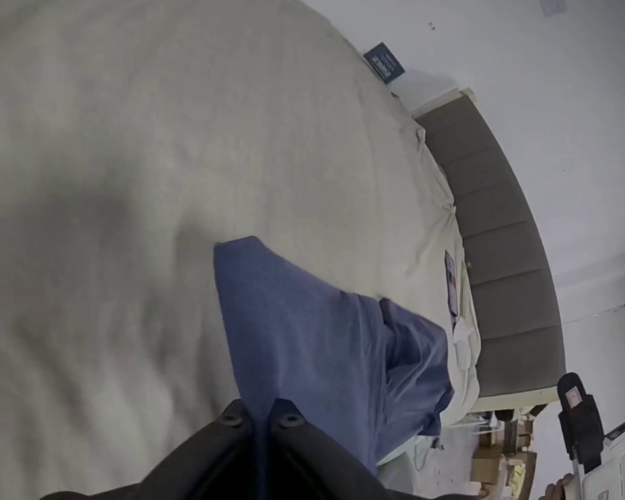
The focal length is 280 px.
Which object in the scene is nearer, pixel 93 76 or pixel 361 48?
pixel 93 76

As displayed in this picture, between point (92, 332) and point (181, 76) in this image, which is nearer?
point (92, 332)

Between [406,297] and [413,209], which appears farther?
[413,209]

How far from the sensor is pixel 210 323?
17.1cm

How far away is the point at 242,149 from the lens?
0.241 m

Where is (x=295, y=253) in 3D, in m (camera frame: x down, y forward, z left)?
(0.003, 0.257, 0.016)

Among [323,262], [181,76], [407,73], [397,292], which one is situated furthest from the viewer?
[407,73]

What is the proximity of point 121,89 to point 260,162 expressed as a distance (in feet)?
0.459

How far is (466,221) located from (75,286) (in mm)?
988

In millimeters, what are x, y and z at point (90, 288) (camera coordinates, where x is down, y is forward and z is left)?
(19, 116, 119)

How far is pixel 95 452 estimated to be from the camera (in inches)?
3.43

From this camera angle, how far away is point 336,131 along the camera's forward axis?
0.411 m

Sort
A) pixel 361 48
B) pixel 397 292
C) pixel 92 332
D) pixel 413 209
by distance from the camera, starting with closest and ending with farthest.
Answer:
pixel 92 332
pixel 397 292
pixel 413 209
pixel 361 48

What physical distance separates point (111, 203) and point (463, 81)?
1433mm

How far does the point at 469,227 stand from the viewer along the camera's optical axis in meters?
0.838

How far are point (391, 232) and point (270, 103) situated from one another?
10.89 inches

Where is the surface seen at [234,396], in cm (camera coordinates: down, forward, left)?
(10.2, 16.8, 5.2)

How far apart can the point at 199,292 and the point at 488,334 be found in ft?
2.664

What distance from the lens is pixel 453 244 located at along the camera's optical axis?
786mm

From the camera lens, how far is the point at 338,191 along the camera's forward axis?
13.96 inches

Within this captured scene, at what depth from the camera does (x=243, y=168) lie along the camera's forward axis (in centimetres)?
23.5

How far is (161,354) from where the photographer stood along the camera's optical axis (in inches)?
5.44

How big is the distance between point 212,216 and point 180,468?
171 millimetres
